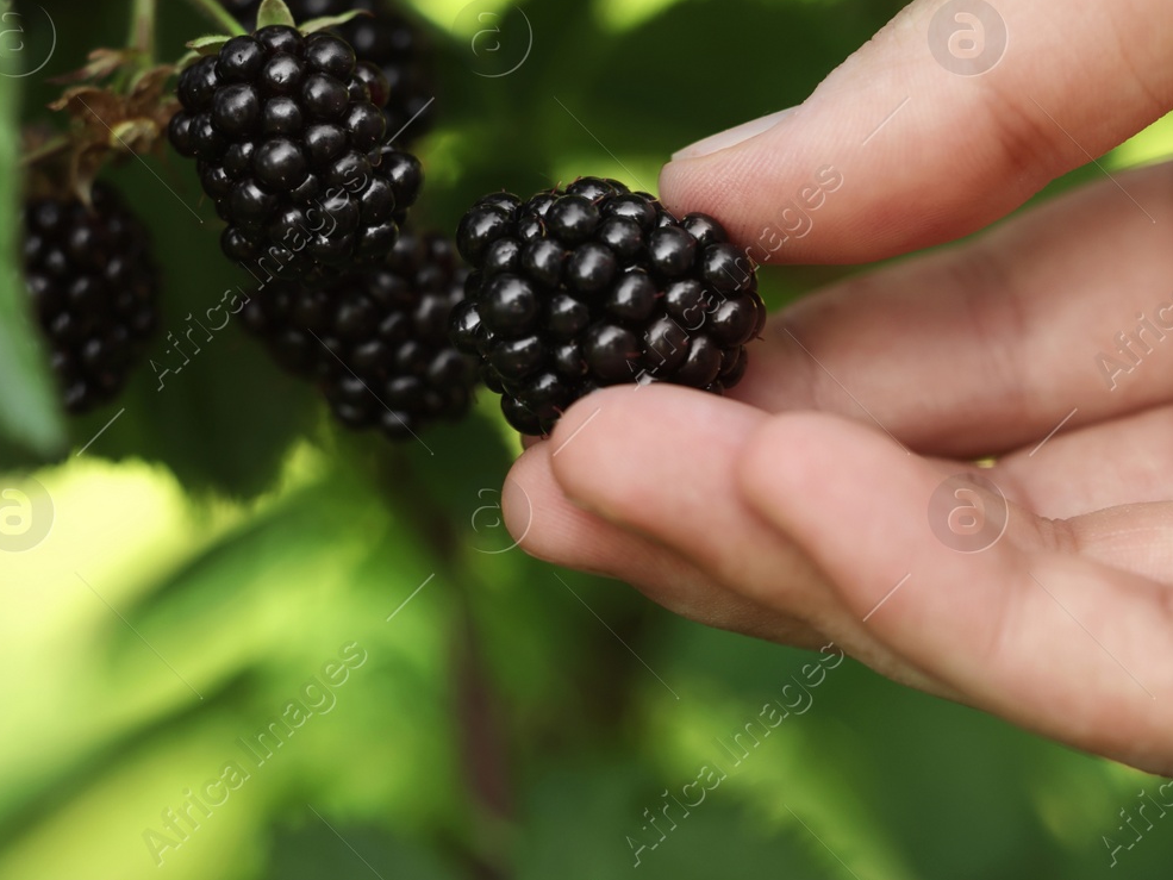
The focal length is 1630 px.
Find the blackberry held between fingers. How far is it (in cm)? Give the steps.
Position in the image: (601, 297)
Endpoints: (468, 297), (761, 300)
Size in the image = sqrt((761 - 468)**2 + (300 - 297)**2) = 293 px
Actual size ~ 2.7 cm
Depth = focal length * actual size / size in the image = 1630 * 2.7 / 293 = 15.0 cm
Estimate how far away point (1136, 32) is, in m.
0.164
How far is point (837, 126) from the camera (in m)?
0.163
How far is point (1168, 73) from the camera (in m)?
0.168
